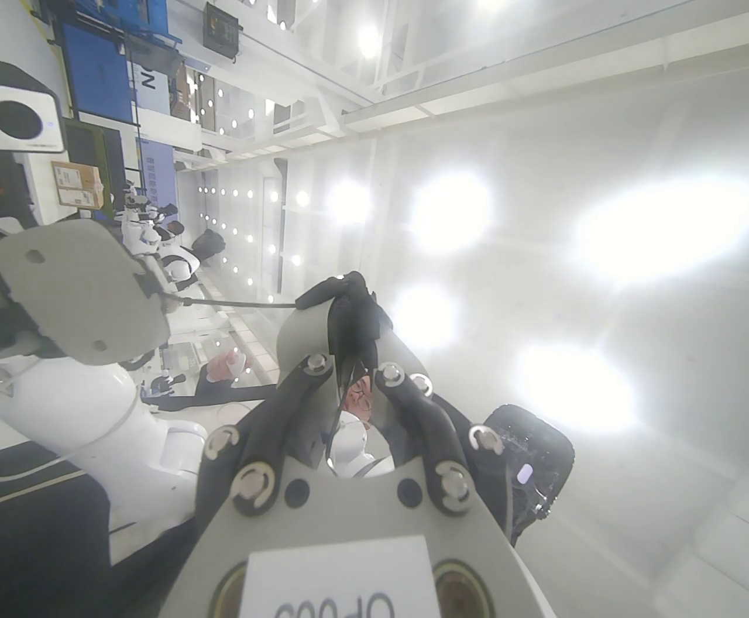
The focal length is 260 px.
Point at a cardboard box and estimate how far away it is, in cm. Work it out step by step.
Location: (79, 183)
Opposite edges: (77, 163), (77, 207)
Span in pixels = 207 - 163 = 44 px
Actual span ≈ 22.7 cm
Distance from the camera = focal length * actual span / span in pixels = 260 * 22.7 / 44 = 134.1 cm
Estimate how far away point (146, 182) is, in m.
5.06
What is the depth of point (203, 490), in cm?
6.4
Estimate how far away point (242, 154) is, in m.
6.22
